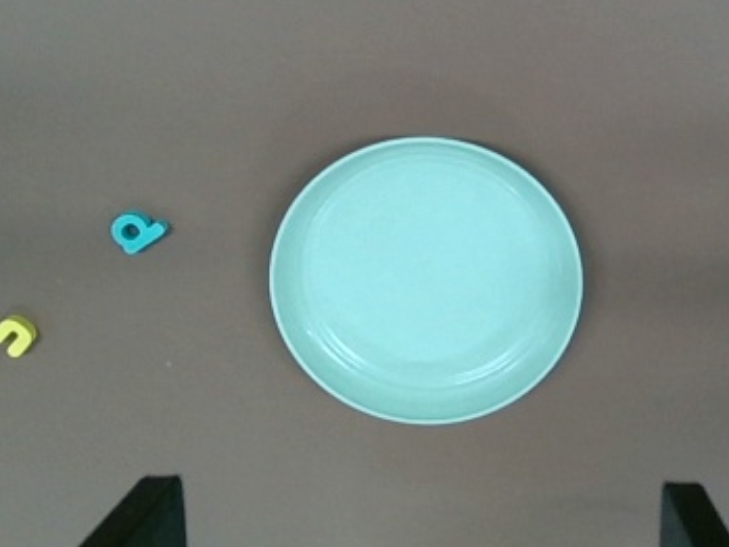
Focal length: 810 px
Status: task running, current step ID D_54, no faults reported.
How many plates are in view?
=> There is one plate in view.
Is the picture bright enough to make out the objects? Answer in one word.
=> Yes
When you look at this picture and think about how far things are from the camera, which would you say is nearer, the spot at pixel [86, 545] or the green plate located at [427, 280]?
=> the spot at pixel [86, 545]
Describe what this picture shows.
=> A pale turquoise plate lies on a plain brownish-grey surface, with a small blue piece and a small yellow curved piece to its left and dark gripper tips at the bottom edge.
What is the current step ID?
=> The current step ID is D_54.
